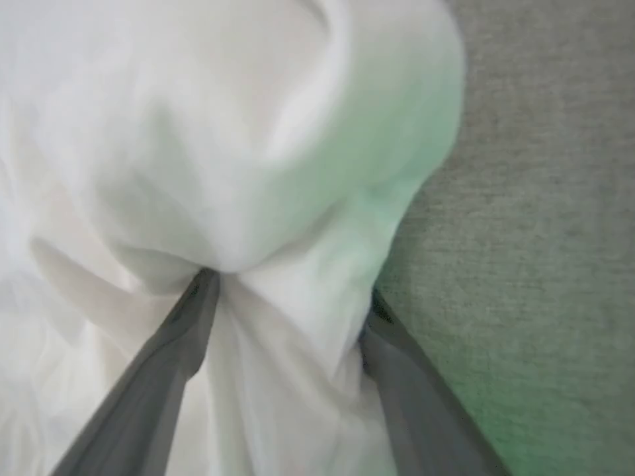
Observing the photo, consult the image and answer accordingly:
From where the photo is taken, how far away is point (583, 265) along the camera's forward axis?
0.229 ft

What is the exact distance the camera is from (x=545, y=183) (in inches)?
2.87

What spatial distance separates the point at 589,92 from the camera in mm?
69

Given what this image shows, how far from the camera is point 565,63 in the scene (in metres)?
0.07

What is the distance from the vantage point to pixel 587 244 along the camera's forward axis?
0.07 metres

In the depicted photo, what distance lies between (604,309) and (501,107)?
0.152ft

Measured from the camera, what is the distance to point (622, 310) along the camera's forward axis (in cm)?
6.7

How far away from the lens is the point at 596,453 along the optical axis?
0.224 ft

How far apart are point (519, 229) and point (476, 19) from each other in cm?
4.9

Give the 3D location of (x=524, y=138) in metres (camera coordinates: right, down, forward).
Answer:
(0.044, -0.021, 0.074)

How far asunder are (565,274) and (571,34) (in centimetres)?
5.0

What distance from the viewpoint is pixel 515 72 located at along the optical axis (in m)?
0.07

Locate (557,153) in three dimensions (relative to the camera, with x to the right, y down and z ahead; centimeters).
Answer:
(4.9, -1.7, 7.1)

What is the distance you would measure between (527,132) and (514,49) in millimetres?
18

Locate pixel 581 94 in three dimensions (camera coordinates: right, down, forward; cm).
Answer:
(5.3, -2.9, 6.9)

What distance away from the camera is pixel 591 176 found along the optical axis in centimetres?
6.9
